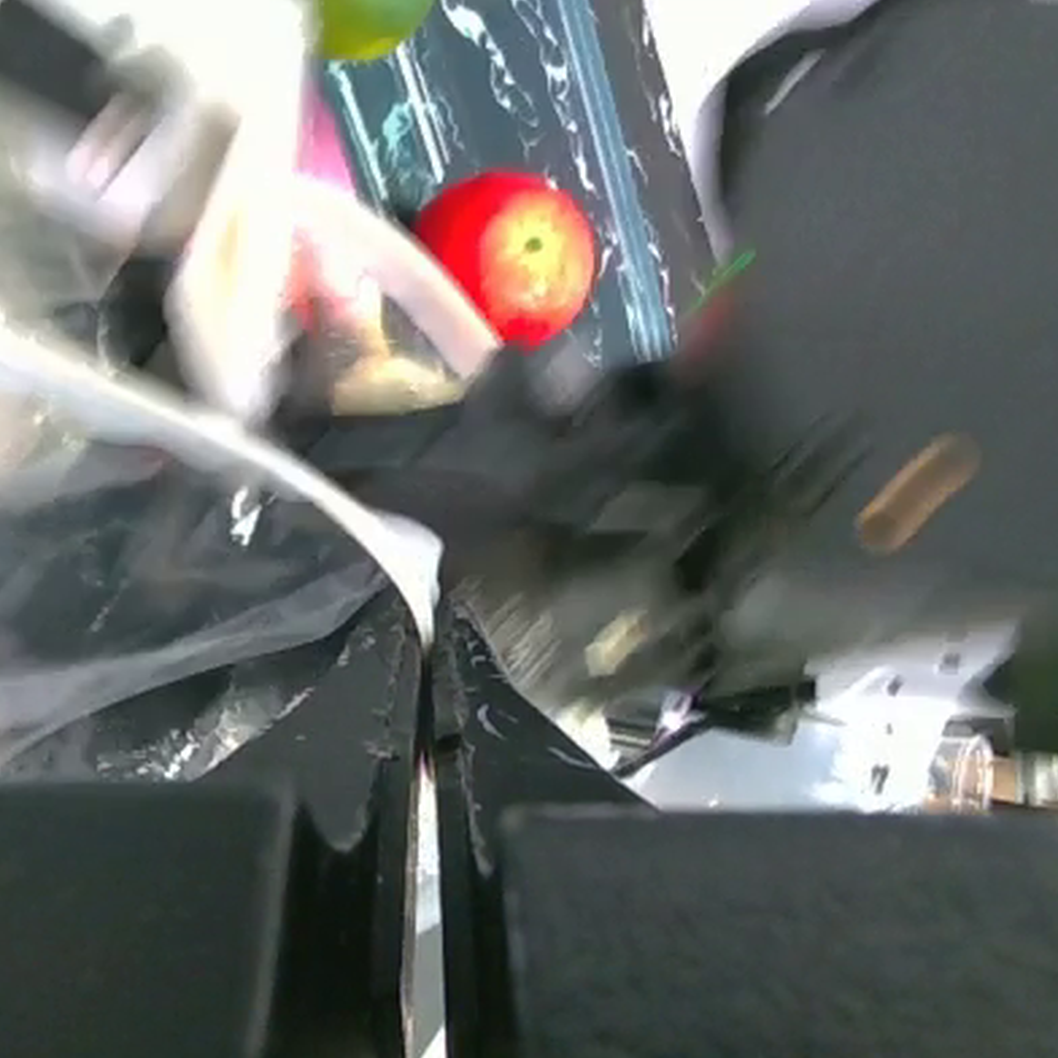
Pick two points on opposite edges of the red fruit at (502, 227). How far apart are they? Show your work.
Real size: about 7.2 cm
Opposite edges: (463, 181), (574, 313)
Apparent size = sqrt((574 - 463)^2 + (313 - 181)^2) = 172 px
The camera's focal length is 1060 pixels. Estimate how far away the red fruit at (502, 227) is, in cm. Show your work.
Depth = focal length * real size / apparent size = 1060 * 7.2 / 172 = 44.4 cm
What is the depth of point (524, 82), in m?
0.549
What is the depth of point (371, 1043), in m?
0.065
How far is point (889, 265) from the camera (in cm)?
12.6
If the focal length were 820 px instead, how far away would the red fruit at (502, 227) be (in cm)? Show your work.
Depth = focal length * real size / apparent size = 820 * 7.2 / 172 = 34.3 cm
